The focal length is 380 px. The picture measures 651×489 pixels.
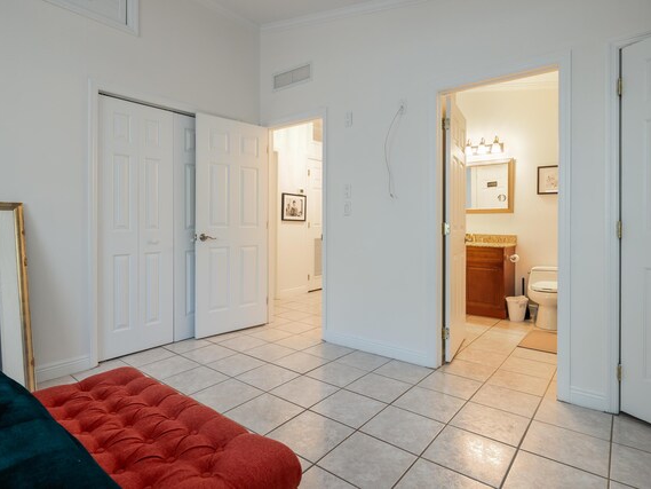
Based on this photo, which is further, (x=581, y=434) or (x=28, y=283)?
(x=28, y=283)

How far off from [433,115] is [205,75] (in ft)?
7.06

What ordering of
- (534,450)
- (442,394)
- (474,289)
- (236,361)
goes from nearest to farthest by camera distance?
(534,450) → (442,394) → (236,361) → (474,289)

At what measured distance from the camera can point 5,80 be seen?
8.01ft

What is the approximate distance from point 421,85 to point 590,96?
1.13 m

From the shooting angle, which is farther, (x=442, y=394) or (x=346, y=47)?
(x=346, y=47)

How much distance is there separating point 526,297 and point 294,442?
358 cm

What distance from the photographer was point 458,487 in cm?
157

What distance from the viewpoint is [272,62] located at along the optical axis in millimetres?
3919

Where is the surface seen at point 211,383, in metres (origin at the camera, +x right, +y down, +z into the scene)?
(-0.78, 0.95, 2.60)

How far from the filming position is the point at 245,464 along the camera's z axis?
106cm

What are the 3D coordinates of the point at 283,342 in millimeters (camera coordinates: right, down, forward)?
(-390, 908, 3505)

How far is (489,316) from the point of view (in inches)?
176

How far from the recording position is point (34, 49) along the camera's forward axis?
2.55m

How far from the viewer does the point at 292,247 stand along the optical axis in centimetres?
583

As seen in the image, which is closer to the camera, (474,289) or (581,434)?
(581,434)

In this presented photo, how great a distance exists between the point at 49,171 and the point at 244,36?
2.30 meters

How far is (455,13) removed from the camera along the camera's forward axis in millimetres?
2764

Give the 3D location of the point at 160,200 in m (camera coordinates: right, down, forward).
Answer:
(-1.44, -0.38, 3.31)

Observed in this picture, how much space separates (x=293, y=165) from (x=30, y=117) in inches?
143

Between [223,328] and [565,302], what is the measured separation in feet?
9.39

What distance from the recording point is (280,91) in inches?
152

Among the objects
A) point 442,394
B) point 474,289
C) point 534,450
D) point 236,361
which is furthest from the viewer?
point 474,289
